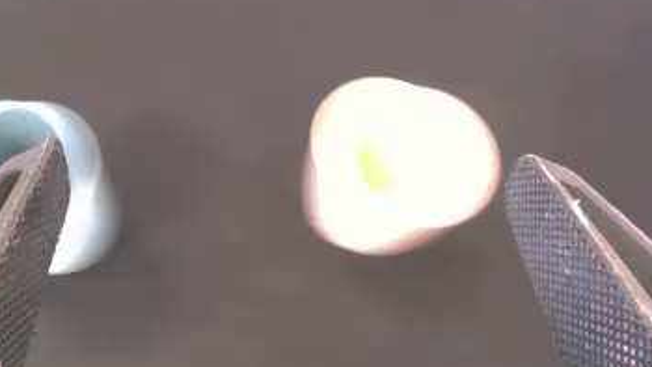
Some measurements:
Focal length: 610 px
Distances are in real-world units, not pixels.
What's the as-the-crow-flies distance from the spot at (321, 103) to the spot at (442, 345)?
About 18.2 cm.
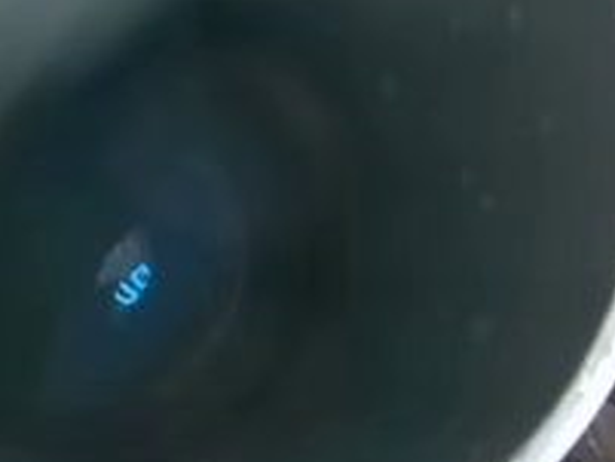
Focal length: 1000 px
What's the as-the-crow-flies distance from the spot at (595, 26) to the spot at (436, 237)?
About 3.3 cm.
